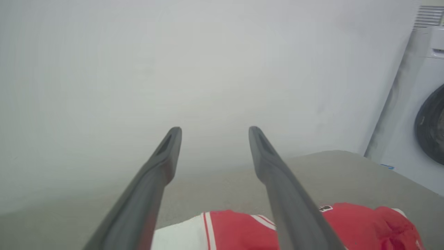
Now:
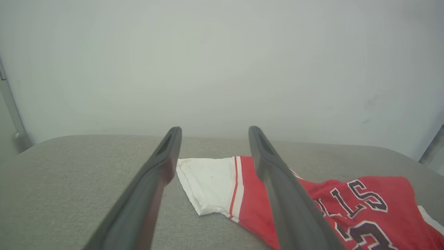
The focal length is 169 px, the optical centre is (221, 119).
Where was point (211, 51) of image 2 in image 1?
[169, 81]
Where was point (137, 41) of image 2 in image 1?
[74, 78]
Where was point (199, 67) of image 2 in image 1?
[157, 99]
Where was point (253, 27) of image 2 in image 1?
[212, 52]
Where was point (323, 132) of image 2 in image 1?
[293, 145]
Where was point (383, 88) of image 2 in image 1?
[340, 96]
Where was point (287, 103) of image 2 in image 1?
[256, 124]
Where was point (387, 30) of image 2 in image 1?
[337, 43]
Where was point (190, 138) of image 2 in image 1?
hidden
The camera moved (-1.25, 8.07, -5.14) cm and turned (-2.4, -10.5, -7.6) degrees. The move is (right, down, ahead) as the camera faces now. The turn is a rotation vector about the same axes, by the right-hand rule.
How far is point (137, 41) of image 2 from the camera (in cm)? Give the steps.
In image 1: (74, 78)
Lens distortion: too large to triangulate
Depth by eye ≈ 53.6 cm
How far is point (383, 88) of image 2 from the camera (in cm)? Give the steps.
In image 1: (340, 96)
Lens distortion: too large to triangulate
Depth by eye ≈ 69.6 cm
